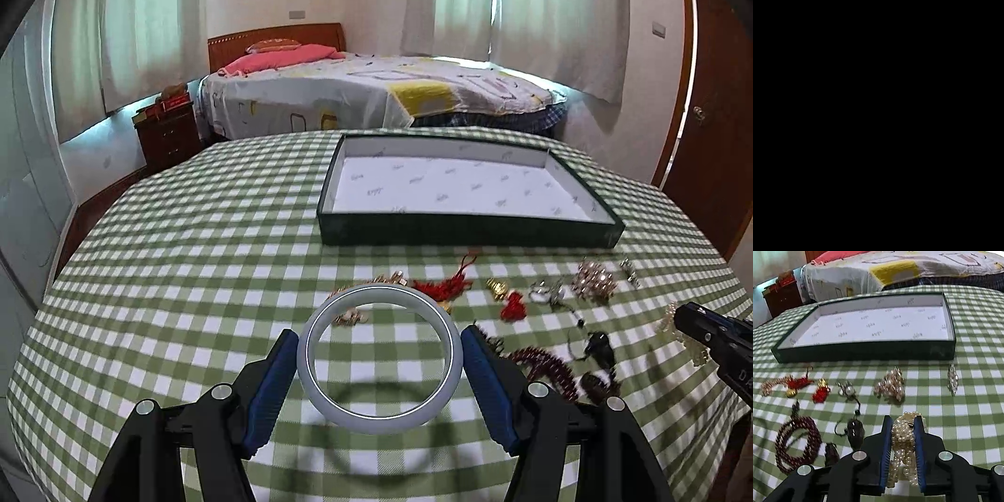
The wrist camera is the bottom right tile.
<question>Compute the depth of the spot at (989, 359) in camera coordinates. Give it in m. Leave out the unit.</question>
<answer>0.231</answer>
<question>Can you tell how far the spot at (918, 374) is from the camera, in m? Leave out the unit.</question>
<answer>0.236</answer>
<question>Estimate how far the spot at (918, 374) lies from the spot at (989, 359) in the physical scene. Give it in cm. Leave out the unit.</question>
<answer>11.3</answer>
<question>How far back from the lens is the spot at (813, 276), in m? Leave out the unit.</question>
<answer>1.476</answer>
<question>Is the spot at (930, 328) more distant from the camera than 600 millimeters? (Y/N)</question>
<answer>N</answer>
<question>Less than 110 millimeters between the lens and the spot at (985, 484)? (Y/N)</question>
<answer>Y</answer>
